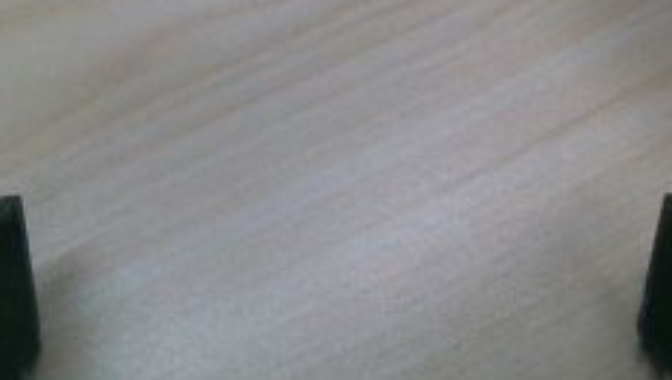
Along the camera's viewing axis, the spot at pixel (341, 257) is 10.9 centimetres out.
Measured in 3D, the distance from the spot at pixel (581, 249) to the spot at pixel (64, 156) is 9.4 centimetres.
As the crow flies, the spot at pixel (664, 35) to the spot at pixel (460, 237) is 6.5 centimetres.
For the spot at pixel (56, 283) versus the spot at pixel (664, 35), the deeper object is the spot at pixel (664, 35).
The estimated depth of the spot at pixel (64, 156) from the camera is 11.2 centimetres.
Relative to the camera, the spot at pixel (128, 344) sits at a depth of 9.9 centimetres.
